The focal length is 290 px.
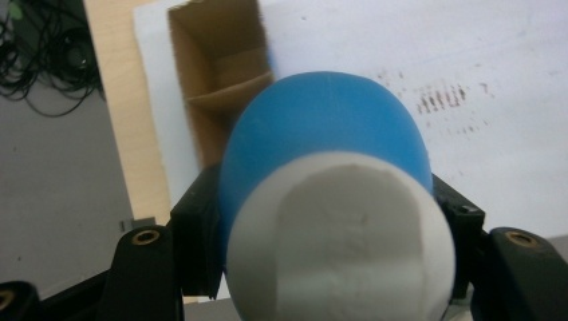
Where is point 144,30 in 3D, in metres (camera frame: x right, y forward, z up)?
(-0.238, 0.490, 0.222)

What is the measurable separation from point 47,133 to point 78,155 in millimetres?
177

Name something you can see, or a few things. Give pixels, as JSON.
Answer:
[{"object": "white cap", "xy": [342, 241]}]

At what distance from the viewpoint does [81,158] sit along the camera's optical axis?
1233mm

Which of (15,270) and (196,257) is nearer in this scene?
(196,257)

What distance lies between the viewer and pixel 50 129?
1.248 metres

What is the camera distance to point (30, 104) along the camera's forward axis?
1.255 metres

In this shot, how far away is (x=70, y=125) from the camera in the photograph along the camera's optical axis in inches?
48.62

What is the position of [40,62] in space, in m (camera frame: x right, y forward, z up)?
(-1.017, 1.204, 0.412)

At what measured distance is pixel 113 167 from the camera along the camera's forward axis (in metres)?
1.214

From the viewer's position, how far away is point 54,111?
124.3 cm

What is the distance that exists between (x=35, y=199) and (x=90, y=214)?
0.269m

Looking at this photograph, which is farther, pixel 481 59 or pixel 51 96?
pixel 51 96

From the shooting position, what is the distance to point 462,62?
435 mm

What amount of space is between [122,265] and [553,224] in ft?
1.884

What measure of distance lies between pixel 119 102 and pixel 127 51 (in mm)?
89

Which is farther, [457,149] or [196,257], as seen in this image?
[457,149]

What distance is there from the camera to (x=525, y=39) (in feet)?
1.398
